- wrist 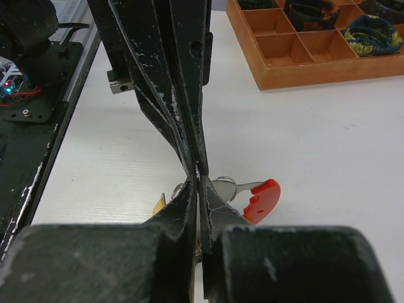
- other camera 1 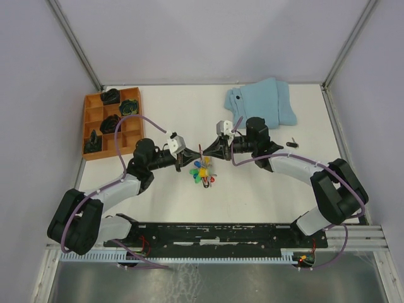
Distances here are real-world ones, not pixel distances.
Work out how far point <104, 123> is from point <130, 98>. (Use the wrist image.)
~65 mm

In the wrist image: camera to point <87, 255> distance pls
~32 mm

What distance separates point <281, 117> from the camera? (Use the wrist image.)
~402 mm

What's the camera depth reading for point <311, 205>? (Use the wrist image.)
~323 mm

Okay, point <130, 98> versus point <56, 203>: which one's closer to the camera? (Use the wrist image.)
Point <56, 203>

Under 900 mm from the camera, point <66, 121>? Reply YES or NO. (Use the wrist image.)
YES

